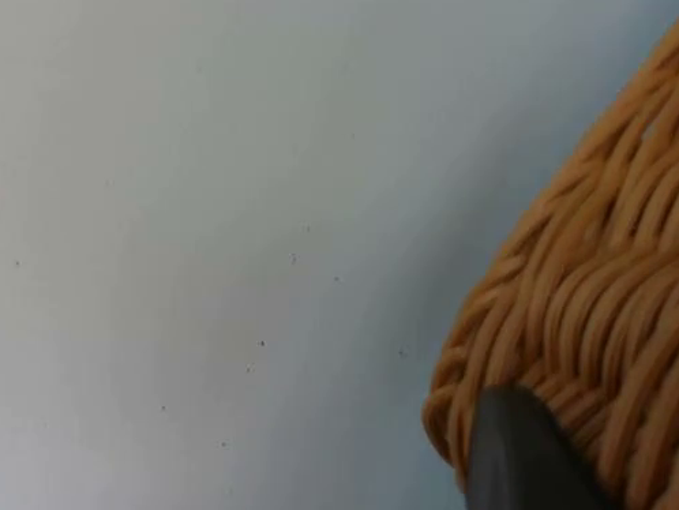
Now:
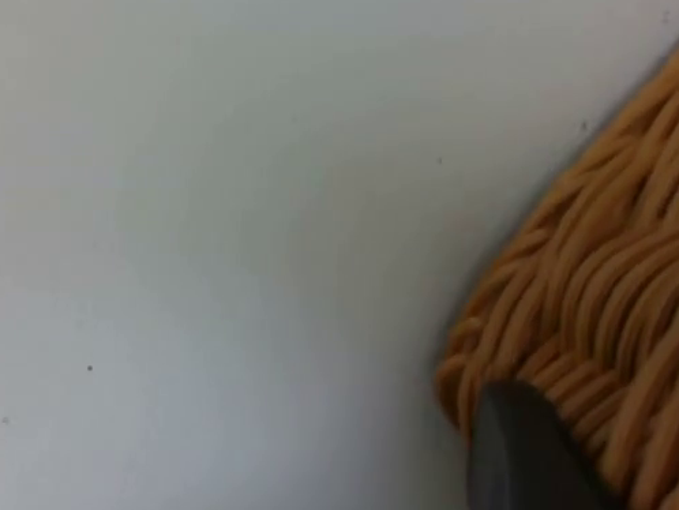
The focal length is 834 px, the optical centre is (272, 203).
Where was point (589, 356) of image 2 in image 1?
moved
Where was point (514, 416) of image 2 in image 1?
on the gripper
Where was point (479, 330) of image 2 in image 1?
moved
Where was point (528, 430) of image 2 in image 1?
on the gripper
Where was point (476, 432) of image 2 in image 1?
on the gripper
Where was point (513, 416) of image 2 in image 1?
on the gripper
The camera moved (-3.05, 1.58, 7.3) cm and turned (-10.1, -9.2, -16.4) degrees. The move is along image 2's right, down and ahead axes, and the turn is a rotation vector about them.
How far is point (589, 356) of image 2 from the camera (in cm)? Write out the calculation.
Same point in image 1: it moved, so can't triangulate
Estimated depth: about 12.0 cm
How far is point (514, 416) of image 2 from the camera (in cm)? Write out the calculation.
Same point in image 1: it moves with the camera, so can't triangulate
Estimated depth: about 10.5 cm
